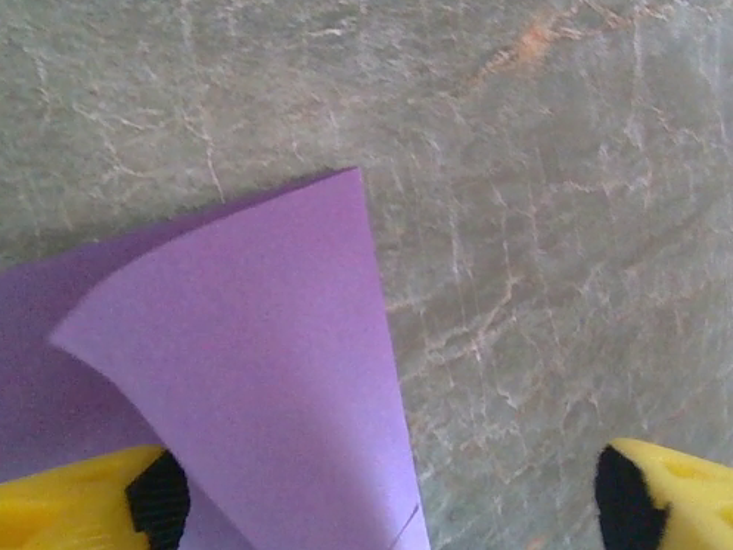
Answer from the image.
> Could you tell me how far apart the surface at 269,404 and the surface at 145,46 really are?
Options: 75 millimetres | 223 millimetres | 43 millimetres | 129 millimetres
75 millimetres
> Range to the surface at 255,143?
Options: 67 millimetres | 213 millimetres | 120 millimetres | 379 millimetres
120 millimetres
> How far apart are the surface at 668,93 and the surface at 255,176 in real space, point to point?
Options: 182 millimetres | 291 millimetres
182 millimetres
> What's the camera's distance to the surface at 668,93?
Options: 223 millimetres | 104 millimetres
223 millimetres
